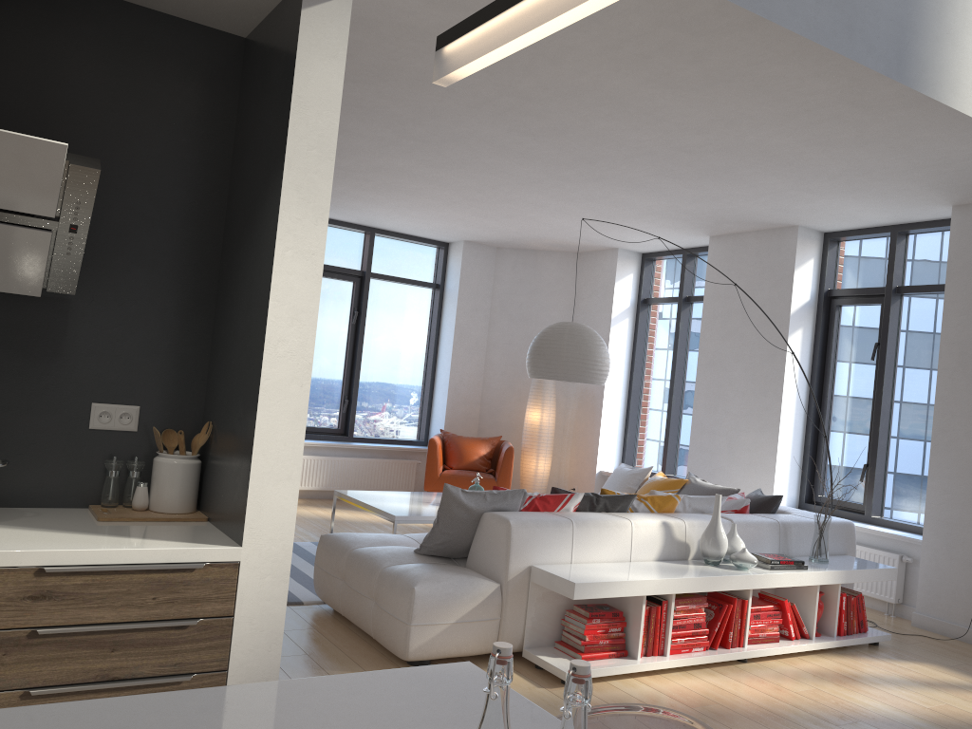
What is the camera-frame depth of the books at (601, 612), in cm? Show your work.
Opposite edges: (573, 609), (623, 612)
Real size across the line of sight ≈ 25.5 cm
Size in pixels = √((623 - 573)² + (612 - 609)²) = 50 px
Focal length ≈ 840 px
Depth = focal length × real size / size in pixels = 840 × 25.5 / 50 = 428.4 cm
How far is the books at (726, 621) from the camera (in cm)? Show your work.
Opposite edges: (723, 593), (725, 648)
Real size across the line of sight ≈ 31.0 cm
Size in pixels = √((725 - 723)² + (648 - 593)²) = 55 px
Depth = focal length × real size / size in pixels = 840 × 31.0 / 55 = 473.5 cm
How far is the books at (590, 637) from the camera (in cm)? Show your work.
Opposite edges: (563, 631), (624, 638)
Real size across the line of sight ≈ 31.4 cm
Size in pixels = √((624 - 563)² + (638 - 631)²) = 61 px
Depth = focal length × real size / size in pixels = 840 × 31.4 / 61 = 432.4 cm
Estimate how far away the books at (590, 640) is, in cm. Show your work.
Opposite edges: (562, 636), (625, 641)
Real size across the line of sight ≈ 32.1 cm
Size in pixels = √((625 - 562)² + (641 - 636)²) = 63 px
Depth = focal length × real size / size in pixels = 840 × 32.1 / 63 = 428.0 cm
